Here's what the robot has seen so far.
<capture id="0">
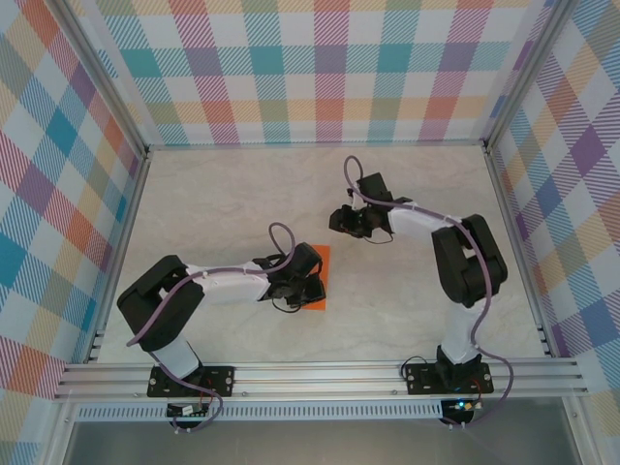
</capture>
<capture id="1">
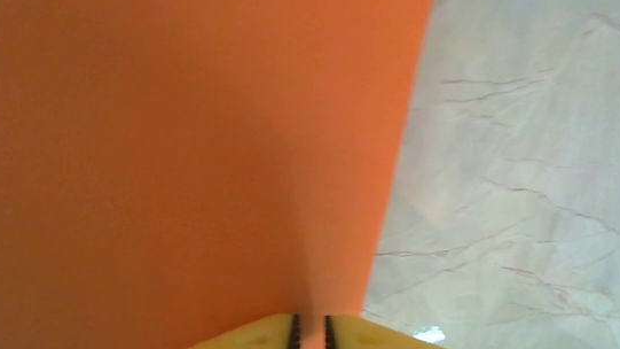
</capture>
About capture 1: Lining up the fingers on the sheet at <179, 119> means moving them 2.2 cm to the left and 4.6 cm up.
